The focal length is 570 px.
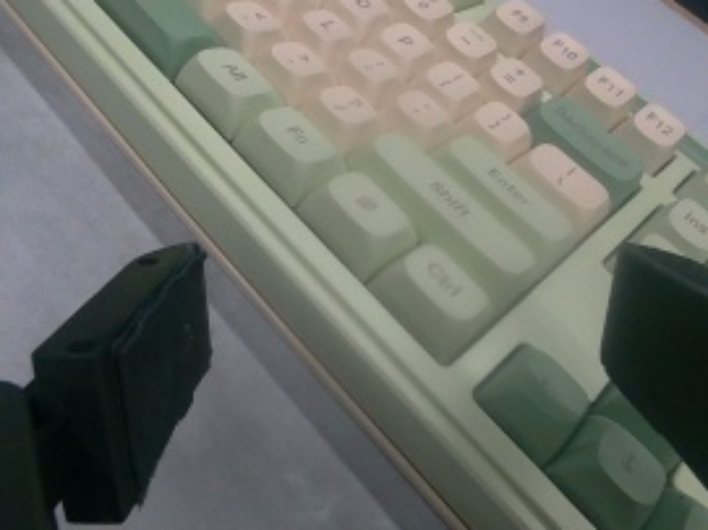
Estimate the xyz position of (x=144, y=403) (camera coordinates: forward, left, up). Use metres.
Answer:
(0.071, 0.026, -0.017)

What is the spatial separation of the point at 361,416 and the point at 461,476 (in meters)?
0.024

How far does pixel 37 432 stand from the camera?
0.202 feet

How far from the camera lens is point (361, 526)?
111 millimetres

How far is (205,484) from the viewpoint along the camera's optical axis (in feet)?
0.349

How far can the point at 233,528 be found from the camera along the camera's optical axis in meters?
0.103

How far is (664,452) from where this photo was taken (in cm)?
9.8

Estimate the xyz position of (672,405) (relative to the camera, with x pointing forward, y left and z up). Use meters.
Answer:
(0.082, -0.047, -0.021)

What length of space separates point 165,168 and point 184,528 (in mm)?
78

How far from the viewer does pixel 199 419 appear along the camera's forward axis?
11.3 centimetres

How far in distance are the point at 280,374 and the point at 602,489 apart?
2.63 inches

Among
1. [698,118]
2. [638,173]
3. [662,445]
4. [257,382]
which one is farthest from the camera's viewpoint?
[698,118]

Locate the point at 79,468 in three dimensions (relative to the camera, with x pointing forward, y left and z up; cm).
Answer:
(6.5, 3.1, -2.3)

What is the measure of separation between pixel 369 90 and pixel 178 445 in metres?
0.097

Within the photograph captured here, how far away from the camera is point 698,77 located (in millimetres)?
309

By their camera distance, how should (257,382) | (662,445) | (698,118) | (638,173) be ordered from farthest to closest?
(698,118) > (638,173) > (257,382) > (662,445)

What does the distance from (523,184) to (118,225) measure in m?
0.099

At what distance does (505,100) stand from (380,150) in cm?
5.4

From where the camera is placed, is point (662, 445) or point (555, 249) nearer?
point (662, 445)

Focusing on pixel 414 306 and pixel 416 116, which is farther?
pixel 416 116

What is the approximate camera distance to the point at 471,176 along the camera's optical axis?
13.9cm

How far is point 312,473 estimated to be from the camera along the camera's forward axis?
0.114 meters
